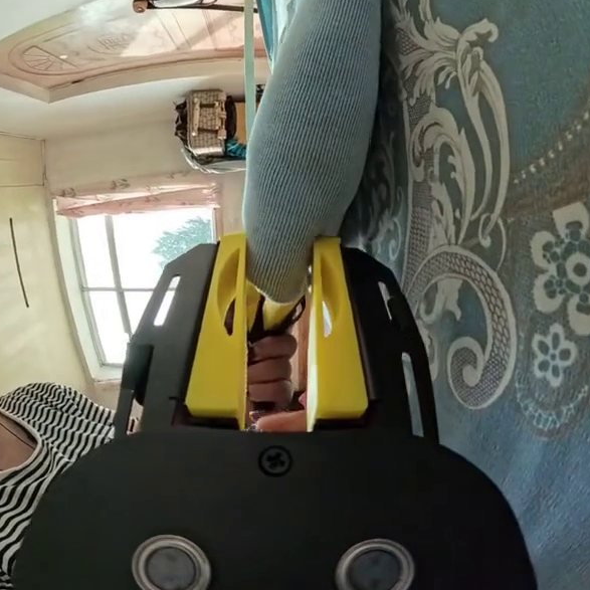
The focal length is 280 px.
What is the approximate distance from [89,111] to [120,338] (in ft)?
9.775

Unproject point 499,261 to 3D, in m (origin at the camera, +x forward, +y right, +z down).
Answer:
(0.095, 0.081, -0.010)

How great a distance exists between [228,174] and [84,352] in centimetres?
319.3

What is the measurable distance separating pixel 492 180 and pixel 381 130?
110mm

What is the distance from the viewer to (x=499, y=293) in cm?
9.7

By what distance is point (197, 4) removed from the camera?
679 mm

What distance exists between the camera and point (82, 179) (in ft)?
7.857

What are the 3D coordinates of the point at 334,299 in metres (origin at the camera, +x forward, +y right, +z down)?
(0.092, 0.013, 0.001)

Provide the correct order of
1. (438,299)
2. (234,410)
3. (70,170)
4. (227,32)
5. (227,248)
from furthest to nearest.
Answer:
(70,170), (227,32), (438,299), (227,248), (234,410)

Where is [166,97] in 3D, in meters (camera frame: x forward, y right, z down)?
(1.753, -1.032, -1.562)

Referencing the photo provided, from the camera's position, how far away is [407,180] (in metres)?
0.153

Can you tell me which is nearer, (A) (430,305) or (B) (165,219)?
(A) (430,305)

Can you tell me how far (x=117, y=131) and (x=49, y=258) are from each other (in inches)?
71.90

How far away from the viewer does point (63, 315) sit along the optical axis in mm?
2994

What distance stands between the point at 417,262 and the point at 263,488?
5.64 inches

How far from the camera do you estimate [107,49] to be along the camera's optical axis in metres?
0.963

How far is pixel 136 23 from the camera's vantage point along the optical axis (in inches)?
31.23

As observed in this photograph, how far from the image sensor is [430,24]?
93mm

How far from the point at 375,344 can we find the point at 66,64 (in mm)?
2171

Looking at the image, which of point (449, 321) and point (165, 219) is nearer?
point (449, 321)

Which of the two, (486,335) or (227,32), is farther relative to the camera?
(227,32)

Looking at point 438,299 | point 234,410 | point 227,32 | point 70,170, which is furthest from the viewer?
point 70,170

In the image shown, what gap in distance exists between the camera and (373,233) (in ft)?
0.696
